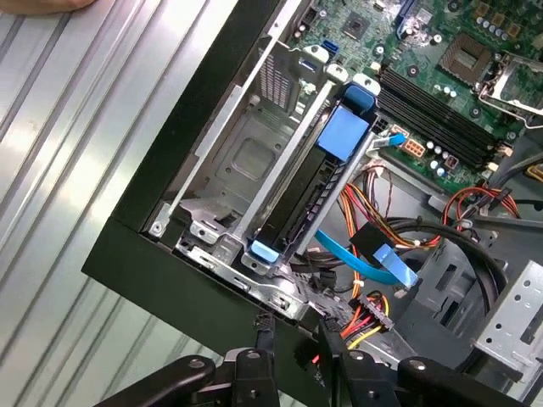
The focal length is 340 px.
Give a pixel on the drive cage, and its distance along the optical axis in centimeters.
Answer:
(230, 162), 34.8 centimeters

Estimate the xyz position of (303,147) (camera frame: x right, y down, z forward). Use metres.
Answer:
(0.019, -0.037, 0.203)

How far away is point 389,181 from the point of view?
13.59 inches

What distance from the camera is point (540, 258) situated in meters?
0.231

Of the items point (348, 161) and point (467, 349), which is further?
point (467, 349)

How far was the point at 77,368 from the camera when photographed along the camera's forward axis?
14.12 inches

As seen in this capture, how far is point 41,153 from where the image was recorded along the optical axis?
0.347 metres

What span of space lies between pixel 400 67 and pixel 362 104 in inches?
7.06

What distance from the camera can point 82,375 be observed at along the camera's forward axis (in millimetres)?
359

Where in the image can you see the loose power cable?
[372, 313]

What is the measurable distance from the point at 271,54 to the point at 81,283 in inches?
12.05

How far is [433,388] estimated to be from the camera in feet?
0.319

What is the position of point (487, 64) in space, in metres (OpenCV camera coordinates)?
(0.215, -0.142, 0.329)

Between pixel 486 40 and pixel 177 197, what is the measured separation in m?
0.342

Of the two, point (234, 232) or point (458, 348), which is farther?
point (458, 348)

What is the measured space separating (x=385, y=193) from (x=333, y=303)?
151 mm

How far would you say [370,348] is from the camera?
188 millimetres

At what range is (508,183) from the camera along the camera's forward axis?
34.6cm
